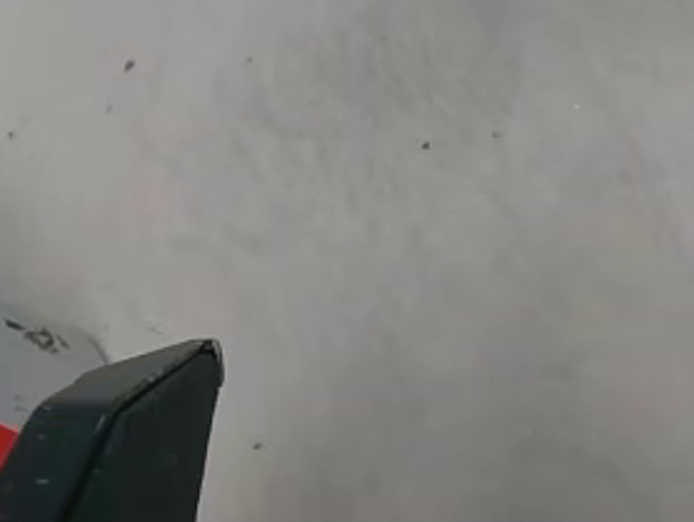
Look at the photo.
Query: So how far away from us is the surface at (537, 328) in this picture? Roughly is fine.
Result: ~164 millimeters.
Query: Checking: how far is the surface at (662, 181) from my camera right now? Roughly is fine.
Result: ~166 millimeters.
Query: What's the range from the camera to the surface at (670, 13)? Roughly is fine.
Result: ~183 millimeters.
